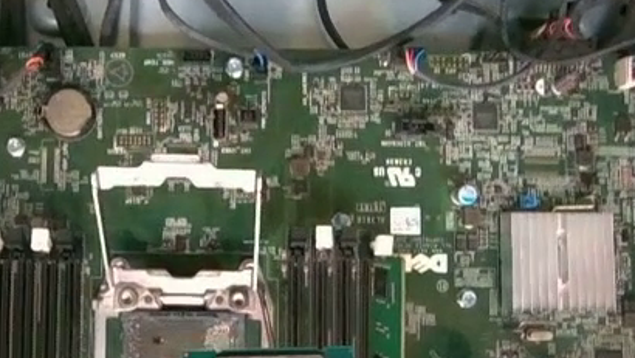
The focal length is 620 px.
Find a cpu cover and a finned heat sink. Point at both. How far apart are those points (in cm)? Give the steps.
Cpu cover: at (177, 174), depth ≈ 25.3 cm
Finned heat sink: at (564, 264), depth ≈ 25.4 cm
Offset across the image ≈ 16.5 cm
Depth offset = 25.4 − 25.3 = 0.1 cm
Total distance = √(offset across the image² + depth offset²) = √(16.5² + 0.1²) = 16.5 cm
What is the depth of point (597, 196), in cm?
26.5
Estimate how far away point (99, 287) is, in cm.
26.1
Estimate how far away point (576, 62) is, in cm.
26.6
